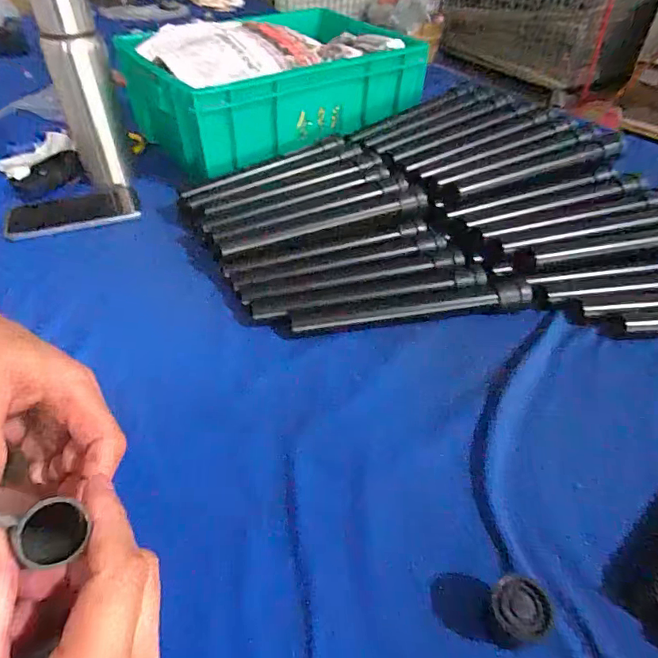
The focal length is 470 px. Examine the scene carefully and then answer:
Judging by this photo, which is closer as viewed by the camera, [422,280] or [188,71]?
[422,280]

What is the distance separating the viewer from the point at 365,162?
62.4 centimetres

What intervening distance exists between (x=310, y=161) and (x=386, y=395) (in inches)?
14.13

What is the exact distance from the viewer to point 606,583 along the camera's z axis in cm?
31.4

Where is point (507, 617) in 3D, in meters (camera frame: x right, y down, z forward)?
(0.103, 0.165, 0.272)

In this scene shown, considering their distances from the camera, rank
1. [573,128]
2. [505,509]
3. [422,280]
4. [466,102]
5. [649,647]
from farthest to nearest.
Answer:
[466,102] > [573,128] > [422,280] > [505,509] > [649,647]

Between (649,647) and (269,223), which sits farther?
(269,223)

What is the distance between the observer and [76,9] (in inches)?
21.08

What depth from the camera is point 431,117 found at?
2.270 ft

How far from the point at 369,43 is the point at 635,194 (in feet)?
1.440

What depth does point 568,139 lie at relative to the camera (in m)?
0.620

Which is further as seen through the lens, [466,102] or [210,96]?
[466,102]

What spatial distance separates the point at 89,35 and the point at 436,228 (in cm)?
46.5

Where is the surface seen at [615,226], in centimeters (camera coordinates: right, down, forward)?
(32.5, -11.6, 53.8)

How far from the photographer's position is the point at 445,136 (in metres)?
0.654

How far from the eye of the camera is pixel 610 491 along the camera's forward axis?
361mm

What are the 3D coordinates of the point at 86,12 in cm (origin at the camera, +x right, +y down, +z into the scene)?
(-27.9, -36.5, 54.8)

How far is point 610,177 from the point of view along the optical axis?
59.7 centimetres

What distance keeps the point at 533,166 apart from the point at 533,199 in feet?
0.168

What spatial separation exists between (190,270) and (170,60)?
29.4 cm

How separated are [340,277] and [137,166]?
43.1 centimetres

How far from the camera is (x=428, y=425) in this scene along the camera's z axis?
1.328 feet

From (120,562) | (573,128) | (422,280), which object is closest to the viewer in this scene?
(120,562)
